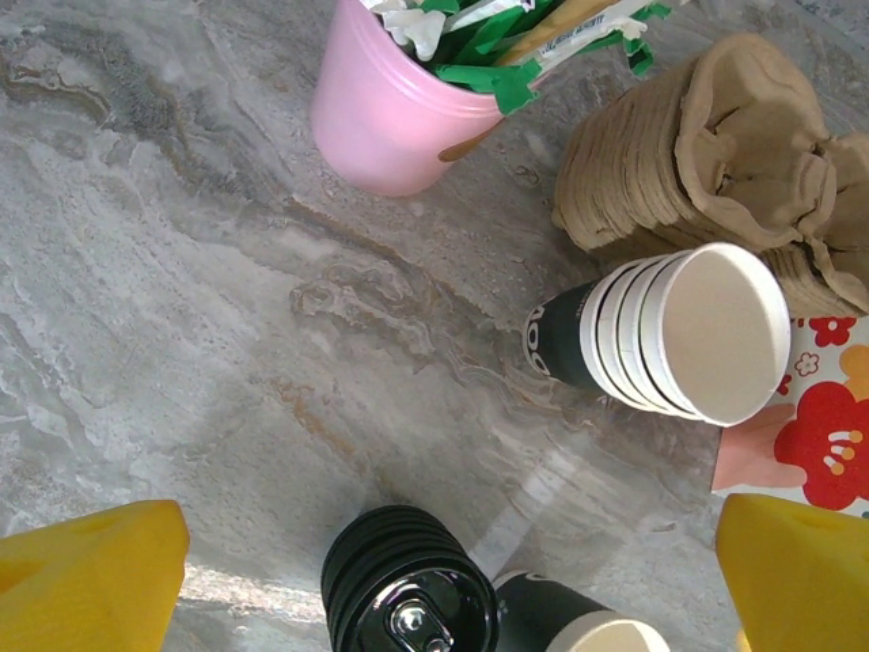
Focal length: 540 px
Advance the TCP 0.47 meters along its approach direction: would it remain short of the pink cup located at (x=394, y=125)?
Options: Yes | No
No
How far do the fingertips need to slide left or right to match up with the pink cup located at (x=394, y=125)?
Options: right by 0.028 meters | left by 0.028 meters
left by 0.028 meters
In the robot's wrist image, does the tool tip move up or down to aim at the pink cup located at (x=394, y=125)?
Options: up | down
up
